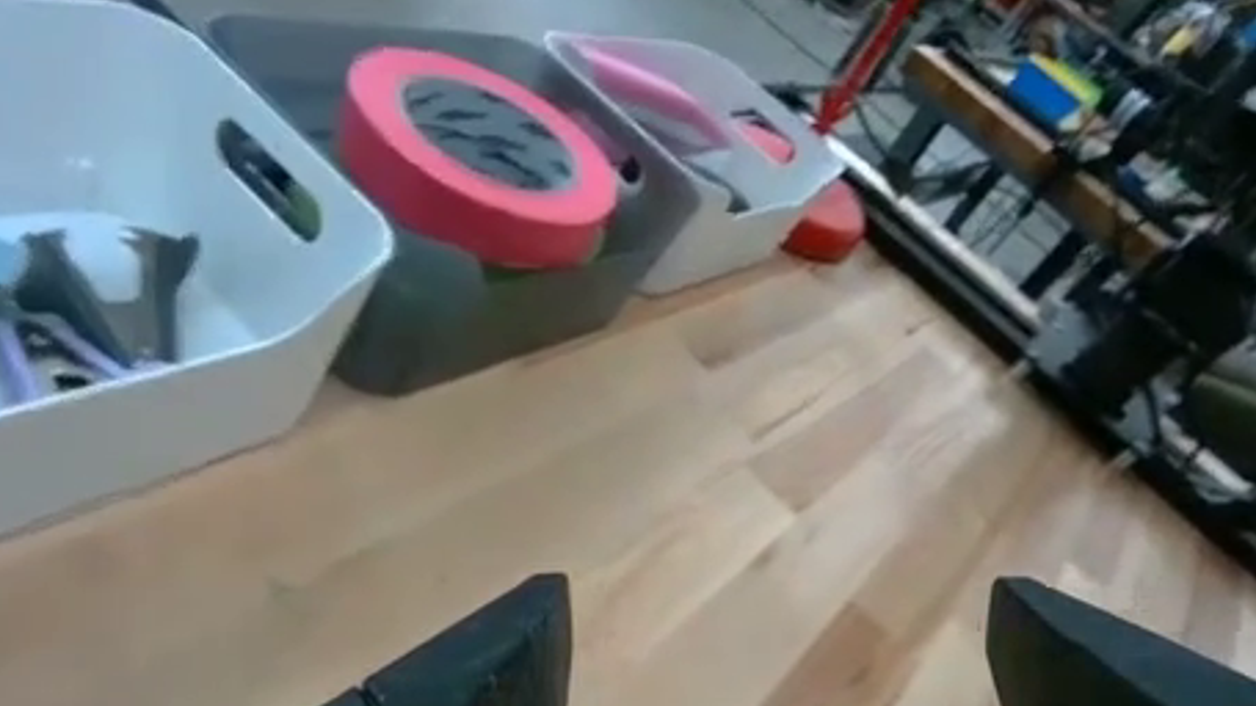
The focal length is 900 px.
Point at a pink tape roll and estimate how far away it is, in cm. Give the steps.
Location: (462, 172)
Edge pixels: (344, 105), (608, 217)
Size in the image = sqrt((608 - 344)**2 + (217 - 105)**2) = 287 px
Real size ~ 10.9 cm
Distance = focal length * real size / size in the image = 900 * 10.9 / 287 = 34.2 cm
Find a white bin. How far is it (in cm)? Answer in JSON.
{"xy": [20, 108], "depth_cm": 29.4}
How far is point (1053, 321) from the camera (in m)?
0.745
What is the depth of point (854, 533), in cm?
46.2
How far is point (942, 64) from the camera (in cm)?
170.5
